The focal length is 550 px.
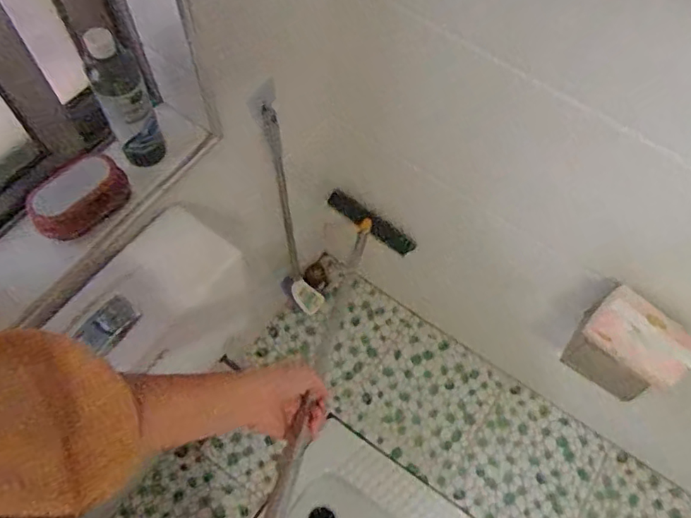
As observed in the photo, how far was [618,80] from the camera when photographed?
38.95 inches

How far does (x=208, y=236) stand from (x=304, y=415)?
276 millimetres

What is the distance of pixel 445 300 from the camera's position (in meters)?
1.478

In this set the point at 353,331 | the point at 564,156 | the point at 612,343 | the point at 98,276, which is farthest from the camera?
the point at 353,331

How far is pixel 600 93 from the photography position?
3.385ft

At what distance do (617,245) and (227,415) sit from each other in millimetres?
1109

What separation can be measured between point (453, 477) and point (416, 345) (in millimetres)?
338

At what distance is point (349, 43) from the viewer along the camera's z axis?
0.909 m

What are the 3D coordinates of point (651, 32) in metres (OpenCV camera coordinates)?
(0.484, -0.357, 0.849)

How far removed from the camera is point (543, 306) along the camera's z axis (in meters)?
1.394

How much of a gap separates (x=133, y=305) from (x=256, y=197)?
34.4cm

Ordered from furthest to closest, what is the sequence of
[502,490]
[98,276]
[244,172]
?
[502,490], [244,172], [98,276]

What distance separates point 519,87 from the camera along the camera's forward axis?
1.063m

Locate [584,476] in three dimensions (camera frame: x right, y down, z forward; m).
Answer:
(0.590, 0.535, 1.330)

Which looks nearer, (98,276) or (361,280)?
(98,276)

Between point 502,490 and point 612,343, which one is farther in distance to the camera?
point 502,490

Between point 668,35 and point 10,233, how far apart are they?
3.185ft

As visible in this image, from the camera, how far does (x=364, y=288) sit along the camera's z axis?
1.492m

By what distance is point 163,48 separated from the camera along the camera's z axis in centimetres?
79.2

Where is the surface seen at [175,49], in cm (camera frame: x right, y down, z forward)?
(-24.4, -30.2, 79.8)

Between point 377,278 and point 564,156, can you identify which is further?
point 377,278

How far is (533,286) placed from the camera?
4.564ft

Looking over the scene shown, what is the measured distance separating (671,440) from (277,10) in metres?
1.312
